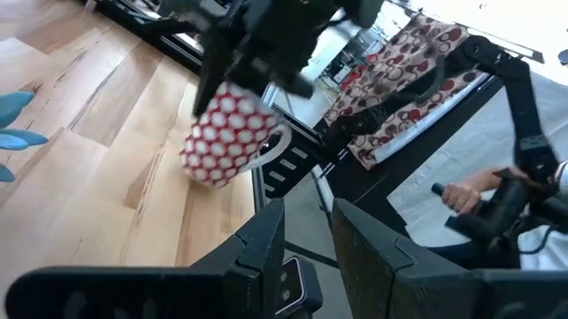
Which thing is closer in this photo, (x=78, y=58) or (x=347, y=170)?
(x=78, y=58)

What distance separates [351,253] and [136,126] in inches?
12.93

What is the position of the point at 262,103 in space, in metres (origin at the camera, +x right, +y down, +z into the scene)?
(-0.024, -0.060, 0.294)

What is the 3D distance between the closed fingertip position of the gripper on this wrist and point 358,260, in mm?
34

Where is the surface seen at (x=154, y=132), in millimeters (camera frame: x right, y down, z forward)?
(-162, -37, 354)

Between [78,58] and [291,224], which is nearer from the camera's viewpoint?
[78,58]

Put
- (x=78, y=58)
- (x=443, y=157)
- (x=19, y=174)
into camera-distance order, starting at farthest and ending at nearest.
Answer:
(x=443, y=157), (x=78, y=58), (x=19, y=174)

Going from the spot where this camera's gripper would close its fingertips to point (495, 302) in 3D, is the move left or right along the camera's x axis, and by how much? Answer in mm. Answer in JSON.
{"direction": "right", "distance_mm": 17}

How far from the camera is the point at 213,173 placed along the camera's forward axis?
33.0 cm

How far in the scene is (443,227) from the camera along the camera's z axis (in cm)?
182.8

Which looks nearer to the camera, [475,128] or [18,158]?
[18,158]

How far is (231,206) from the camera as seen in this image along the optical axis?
0.350 metres

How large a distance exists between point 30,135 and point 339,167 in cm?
282.7

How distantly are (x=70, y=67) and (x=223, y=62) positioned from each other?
20.2cm

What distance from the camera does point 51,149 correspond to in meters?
0.244

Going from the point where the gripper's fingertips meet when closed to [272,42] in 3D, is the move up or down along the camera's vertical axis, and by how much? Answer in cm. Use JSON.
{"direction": "up", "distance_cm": 12.2}

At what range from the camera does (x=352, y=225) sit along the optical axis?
82mm

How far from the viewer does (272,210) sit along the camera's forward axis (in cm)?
9.3

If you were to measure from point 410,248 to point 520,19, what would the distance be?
3.296 m

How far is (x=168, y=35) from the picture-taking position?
53.1 cm

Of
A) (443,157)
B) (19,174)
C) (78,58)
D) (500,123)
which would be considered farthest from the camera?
(443,157)

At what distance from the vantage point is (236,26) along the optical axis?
259 millimetres

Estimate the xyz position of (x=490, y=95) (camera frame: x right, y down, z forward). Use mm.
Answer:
(1376, -452, 1918)

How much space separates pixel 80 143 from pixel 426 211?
2.092 m

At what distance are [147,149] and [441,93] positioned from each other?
232.0 cm

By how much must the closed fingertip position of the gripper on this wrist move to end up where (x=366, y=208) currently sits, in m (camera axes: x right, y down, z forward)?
(0.664, 0.369, 2.290)

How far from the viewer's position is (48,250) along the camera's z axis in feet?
0.627
